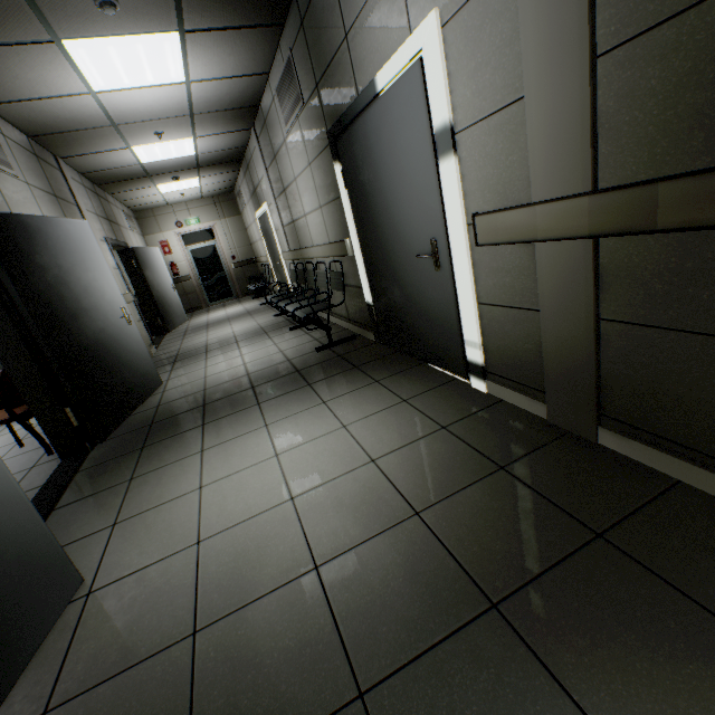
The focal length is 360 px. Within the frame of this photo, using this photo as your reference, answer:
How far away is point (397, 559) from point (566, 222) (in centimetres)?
158

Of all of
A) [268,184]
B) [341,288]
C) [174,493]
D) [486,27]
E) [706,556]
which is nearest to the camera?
[706,556]

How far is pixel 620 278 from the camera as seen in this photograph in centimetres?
145

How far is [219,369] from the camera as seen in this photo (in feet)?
15.5

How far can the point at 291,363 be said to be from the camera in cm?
420

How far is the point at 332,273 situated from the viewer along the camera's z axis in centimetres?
468

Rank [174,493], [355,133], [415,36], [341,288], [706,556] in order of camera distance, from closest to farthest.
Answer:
[706,556]
[415,36]
[174,493]
[355,133]
[341,288]

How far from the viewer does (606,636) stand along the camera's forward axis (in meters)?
1.05

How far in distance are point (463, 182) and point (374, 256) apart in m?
1.43

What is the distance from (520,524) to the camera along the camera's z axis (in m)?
1.47

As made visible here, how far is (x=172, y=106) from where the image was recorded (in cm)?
467

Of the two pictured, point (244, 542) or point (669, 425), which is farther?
point (244, 542)

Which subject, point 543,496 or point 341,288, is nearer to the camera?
point 543,496

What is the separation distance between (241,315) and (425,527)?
7908mm

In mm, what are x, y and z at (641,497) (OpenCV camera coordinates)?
(1155, 570, 1452)

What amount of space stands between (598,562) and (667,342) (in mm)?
858

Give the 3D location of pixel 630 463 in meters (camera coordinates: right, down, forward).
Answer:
(1.25, 0.48, 1.63)

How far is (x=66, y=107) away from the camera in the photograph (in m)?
4.04

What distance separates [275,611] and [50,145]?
6.52 m

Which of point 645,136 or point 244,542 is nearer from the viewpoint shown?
point 645,136

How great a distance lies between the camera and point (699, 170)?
1.09m

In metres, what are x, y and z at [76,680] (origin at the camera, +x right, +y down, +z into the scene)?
(-1.03, 1.18, 1.31)

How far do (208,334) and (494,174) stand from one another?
6649 mm
